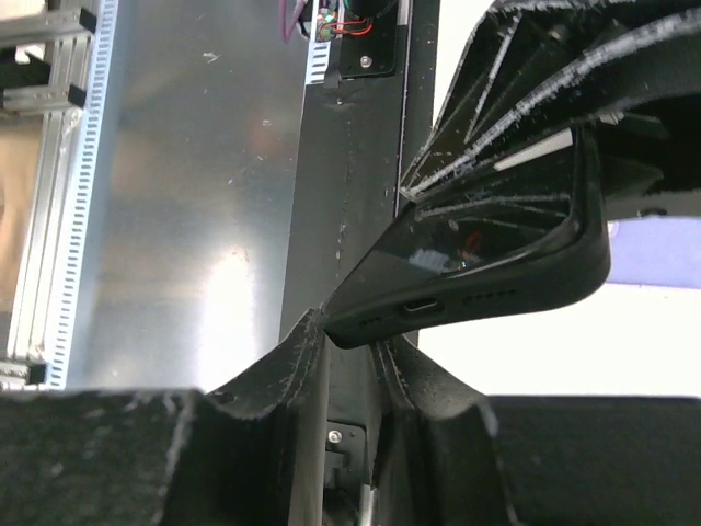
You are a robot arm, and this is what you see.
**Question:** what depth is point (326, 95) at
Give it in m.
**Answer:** I'd say 0.521 m.

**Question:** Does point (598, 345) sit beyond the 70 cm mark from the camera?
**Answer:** No

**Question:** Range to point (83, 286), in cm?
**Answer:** It's 60.9 cm away.

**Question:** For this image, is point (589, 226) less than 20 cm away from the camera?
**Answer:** Yes

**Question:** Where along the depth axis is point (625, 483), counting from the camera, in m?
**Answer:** Roughly 0.030 m.

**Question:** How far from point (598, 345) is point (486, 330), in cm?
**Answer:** My estimate is 10.4 cm.

